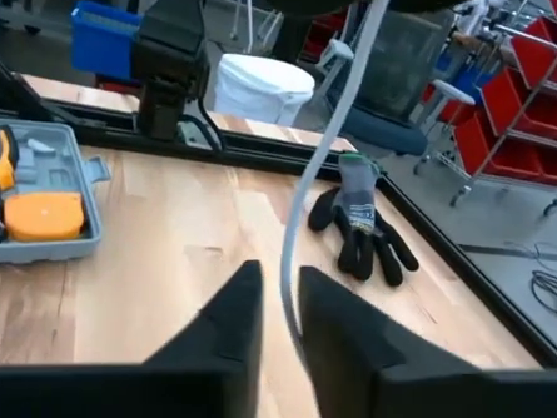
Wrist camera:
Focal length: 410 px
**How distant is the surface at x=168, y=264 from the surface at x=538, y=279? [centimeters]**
264.7 centimeters

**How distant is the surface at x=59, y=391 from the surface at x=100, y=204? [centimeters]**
38.1 centimeters

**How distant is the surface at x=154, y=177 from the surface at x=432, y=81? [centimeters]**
199.2 centimeters

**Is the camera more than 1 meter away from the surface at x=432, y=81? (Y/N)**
Y

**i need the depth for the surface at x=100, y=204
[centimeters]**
38.1 centimeters

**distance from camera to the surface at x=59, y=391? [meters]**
0.033 meters

